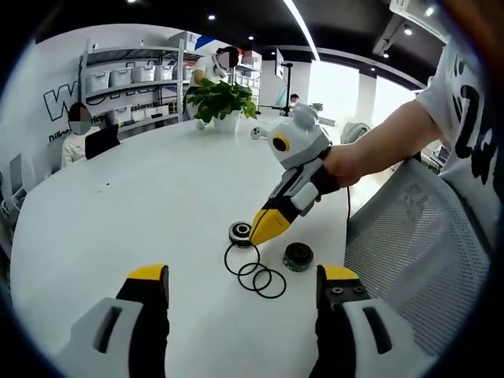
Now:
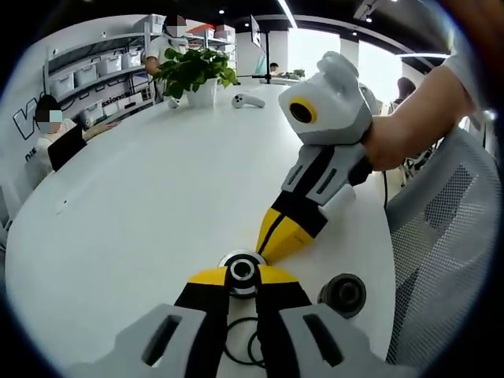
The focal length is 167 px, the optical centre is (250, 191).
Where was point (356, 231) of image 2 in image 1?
[318, 227]
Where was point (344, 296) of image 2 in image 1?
[297, 253]
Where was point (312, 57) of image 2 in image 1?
[331, 91]
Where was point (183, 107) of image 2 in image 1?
[209, 130]
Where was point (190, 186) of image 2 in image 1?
[215, 189]
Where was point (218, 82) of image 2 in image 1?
[241, 113]
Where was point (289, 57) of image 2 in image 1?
[309, 89]
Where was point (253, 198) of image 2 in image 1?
[255, 201]
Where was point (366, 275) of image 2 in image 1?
[319, 252]
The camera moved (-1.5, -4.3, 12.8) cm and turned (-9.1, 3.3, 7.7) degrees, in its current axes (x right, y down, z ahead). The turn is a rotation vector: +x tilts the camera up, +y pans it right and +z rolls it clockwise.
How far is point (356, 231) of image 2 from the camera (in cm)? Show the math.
Match in image 1: (318, 227)
Lens distortion: too large to triangulate
Estimated depth ~ 16.6 cm
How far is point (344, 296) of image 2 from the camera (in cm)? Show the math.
Match in image 1: (297, 253)
Lens distortion: too large to triangulate
Estimated depth ~ 9.8 cm
